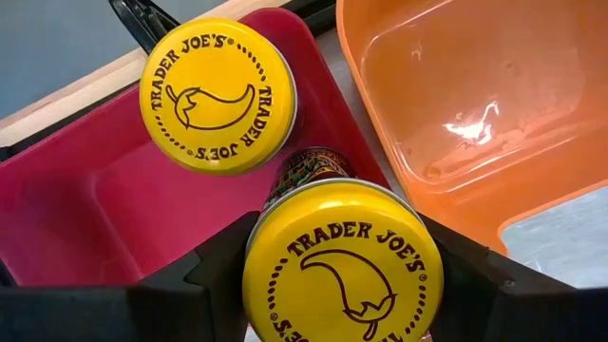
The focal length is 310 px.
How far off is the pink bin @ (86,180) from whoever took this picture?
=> 0.205 m.
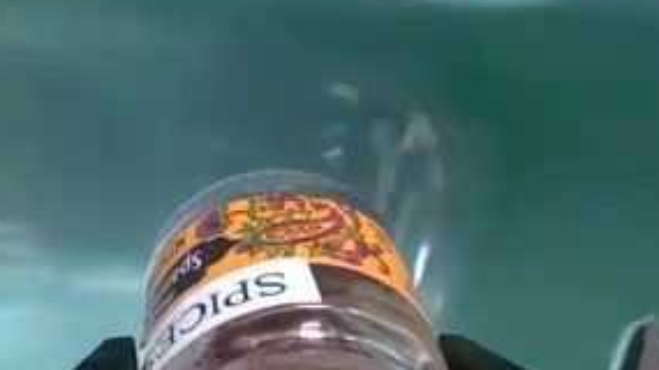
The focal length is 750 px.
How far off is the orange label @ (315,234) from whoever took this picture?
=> 0.094 m.
